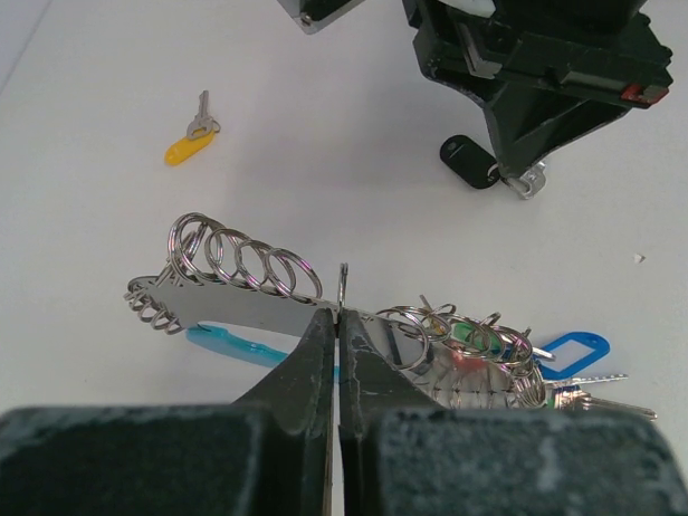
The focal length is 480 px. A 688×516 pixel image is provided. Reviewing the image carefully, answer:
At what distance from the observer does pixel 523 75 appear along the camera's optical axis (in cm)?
18.2

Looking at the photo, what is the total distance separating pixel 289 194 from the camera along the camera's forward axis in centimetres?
34.4

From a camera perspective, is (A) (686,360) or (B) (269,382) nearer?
(B) (269,382)

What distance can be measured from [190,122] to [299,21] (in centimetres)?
26.6

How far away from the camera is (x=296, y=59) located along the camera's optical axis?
39.4cm

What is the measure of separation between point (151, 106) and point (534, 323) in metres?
0.368

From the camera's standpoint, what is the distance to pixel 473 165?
0.301 meters

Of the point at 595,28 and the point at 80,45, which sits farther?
the point at 80,45

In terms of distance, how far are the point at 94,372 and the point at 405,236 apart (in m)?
0.241

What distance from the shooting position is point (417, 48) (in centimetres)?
19.2

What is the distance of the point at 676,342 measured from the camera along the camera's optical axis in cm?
23.1

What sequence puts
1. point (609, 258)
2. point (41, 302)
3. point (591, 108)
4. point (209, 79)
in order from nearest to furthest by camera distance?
point (591, 108), point (609, 258), point (41, 302), point (209, 79)

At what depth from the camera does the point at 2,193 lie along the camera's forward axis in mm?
457

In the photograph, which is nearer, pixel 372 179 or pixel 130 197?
pixel 372 179

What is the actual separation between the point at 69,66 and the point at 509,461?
0.595 metres

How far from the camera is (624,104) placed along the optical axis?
199 mm

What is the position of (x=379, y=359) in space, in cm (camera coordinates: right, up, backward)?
(0.8, -2.2, -10.3)

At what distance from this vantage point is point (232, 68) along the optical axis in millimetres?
416

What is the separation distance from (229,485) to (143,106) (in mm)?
467

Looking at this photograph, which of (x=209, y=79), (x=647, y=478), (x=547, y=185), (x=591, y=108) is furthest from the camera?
(x=209, y=79)

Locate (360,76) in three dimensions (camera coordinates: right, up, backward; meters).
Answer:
(0.012, 0.136, -0.364)

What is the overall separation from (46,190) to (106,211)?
8.6 cm

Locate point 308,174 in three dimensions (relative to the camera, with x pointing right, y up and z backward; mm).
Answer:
(-25, 59, -345)
